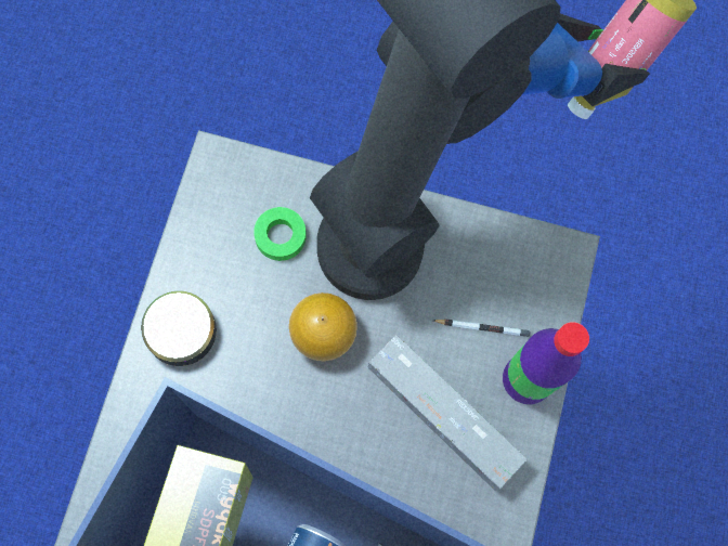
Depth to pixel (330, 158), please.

2.27 metres.

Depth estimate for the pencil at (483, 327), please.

1.19 metres.

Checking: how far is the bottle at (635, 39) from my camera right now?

1.11 metres.

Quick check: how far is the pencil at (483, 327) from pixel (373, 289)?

0.14 metres.

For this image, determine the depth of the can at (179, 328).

1.15 metres.

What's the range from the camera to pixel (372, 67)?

2.33 metres.

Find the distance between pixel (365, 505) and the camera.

1.12 metres.

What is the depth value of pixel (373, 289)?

1.17 metres.

